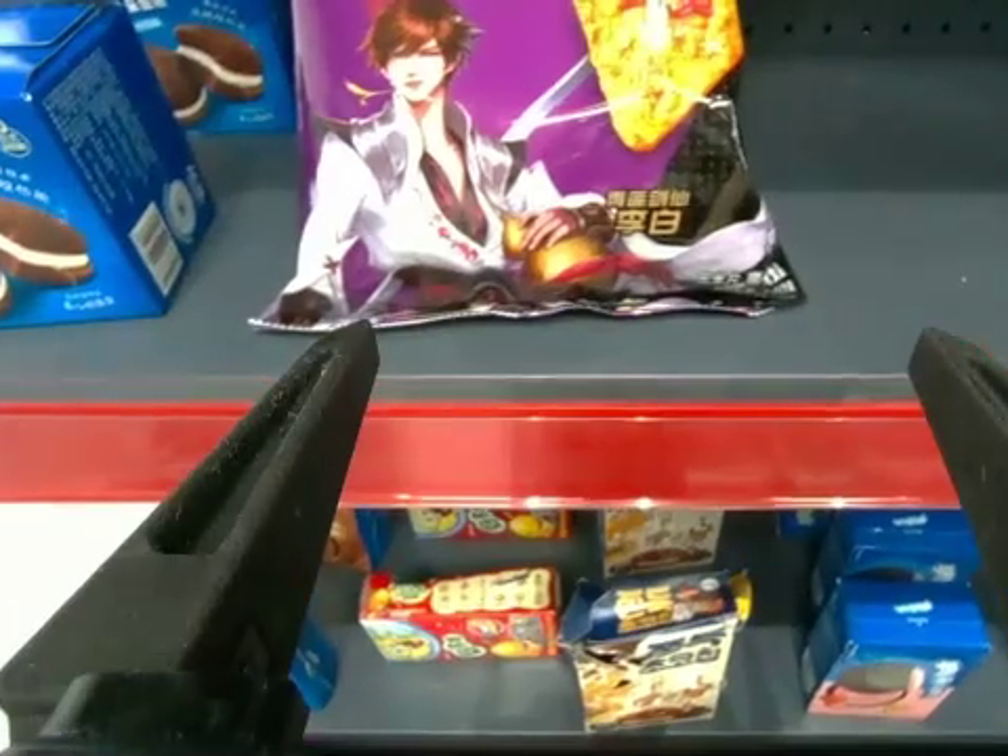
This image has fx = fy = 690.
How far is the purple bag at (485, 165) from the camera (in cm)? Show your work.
Real size ≈ 14.1 cm
Endpoints: (305, 165), (744, 165)
Size in the image = 744 − 305 = 439 px
Distance = focal length × real size / size in the image = 690 × 14.1 / 439 = 22.2 cm
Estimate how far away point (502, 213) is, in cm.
21.7
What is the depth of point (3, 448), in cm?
24.0
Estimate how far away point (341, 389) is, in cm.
10.8
